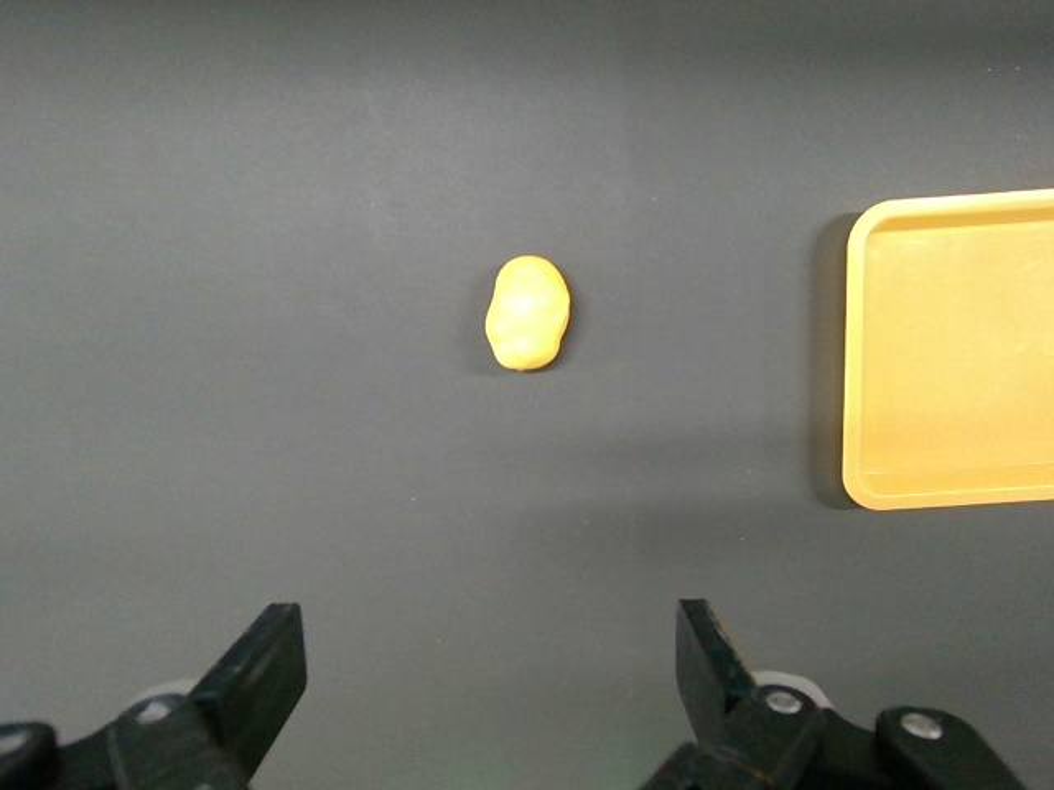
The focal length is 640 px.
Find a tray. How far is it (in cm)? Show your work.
Position in the image: (949, 280)
Edges: (948, 198), (948, 504)
Size in pixels = 504 − 198 = 306 px
Actual size ≈ 25.9 cm
Depth = focal length × actual size ÷ size in pixels = 640 × 25.9 ÷ 306 = 54.2 cm
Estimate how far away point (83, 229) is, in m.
0.545
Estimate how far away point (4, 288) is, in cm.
55.5
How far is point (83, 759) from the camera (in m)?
0.101
